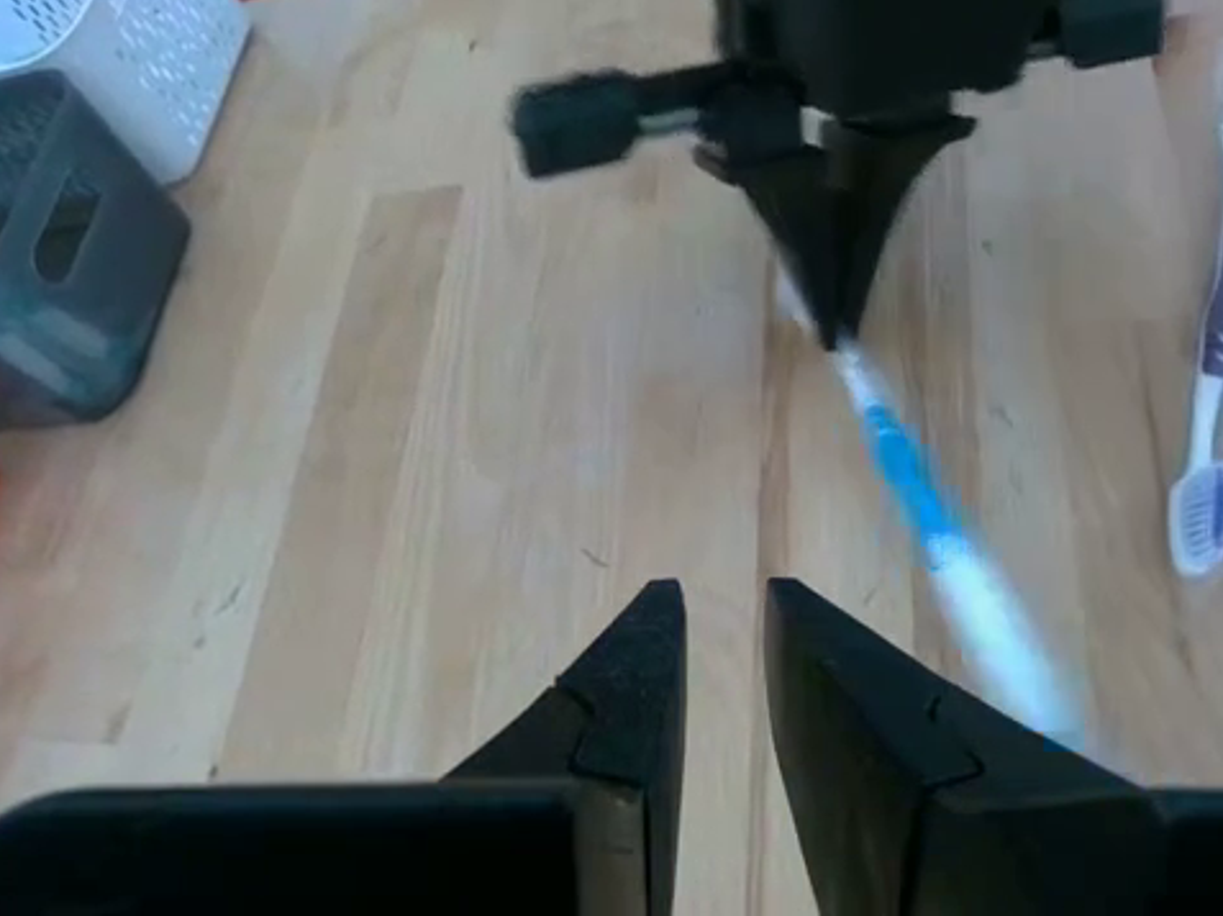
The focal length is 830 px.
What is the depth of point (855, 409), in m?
0.28
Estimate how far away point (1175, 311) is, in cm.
26.7
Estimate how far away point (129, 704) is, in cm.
31.2
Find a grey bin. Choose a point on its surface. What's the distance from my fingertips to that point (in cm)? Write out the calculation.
Where the fingertips would meet: at (716, 608), depth ≈ 11.0 cm
Grey bin: at (3, 162), depth ≈ 41.8 cm
Forward = object depth - fingertip depth = 41.8 - 11.0 = 30.8 cm
Right of the fingertips ≈ -33.4 cm
Down from the fingertips ≈ -17.2 cm
Total distance = √(forward² + right² + down²) = √(30.8² + (-33.4)² + (-17.2)²) = 48.6 cm
